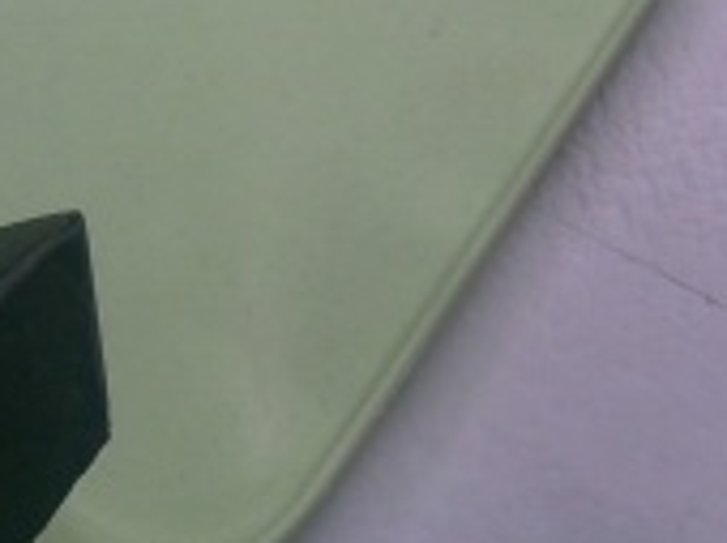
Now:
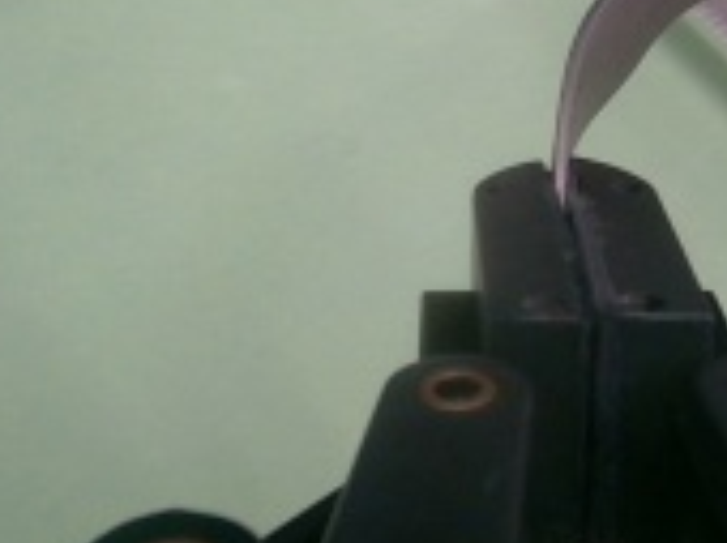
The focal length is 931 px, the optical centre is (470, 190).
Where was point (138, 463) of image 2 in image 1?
[98, 34]
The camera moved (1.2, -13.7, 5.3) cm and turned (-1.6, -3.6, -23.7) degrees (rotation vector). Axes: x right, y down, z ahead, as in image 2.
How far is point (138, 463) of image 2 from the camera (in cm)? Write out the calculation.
Match in image 1: (98, 34)
Lens distortion: small
Without the rotation = (98, 34) rotated by (1.6, 3.6, 23.7) degrees = (257, -112)
Disparity in y = -112 - 463 = -575 px
Pixels from centre = -112 - 190 = -302 px
Depth = (focal length * move down - pixels from centre * move ahead) / disparity = (931 * (-13.7) - (-302) * 5.3) / (-575) = (-12754.7 - (-1600.6)) / (-575) = -11154.1 / (-575) = 19.4 cm
